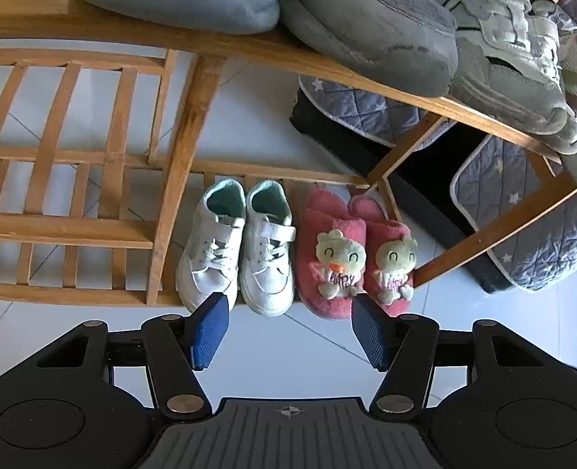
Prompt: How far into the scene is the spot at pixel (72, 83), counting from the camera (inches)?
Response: ~11 inches

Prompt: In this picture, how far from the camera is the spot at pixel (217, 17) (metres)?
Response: ~0.08 metres

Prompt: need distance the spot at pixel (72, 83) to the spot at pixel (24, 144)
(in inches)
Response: ~11 inches

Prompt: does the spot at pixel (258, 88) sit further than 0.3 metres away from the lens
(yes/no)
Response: Yes

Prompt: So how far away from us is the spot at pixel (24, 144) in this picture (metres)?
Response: ~0.45 metres

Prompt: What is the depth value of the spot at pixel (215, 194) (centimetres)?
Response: ~46 centimetres

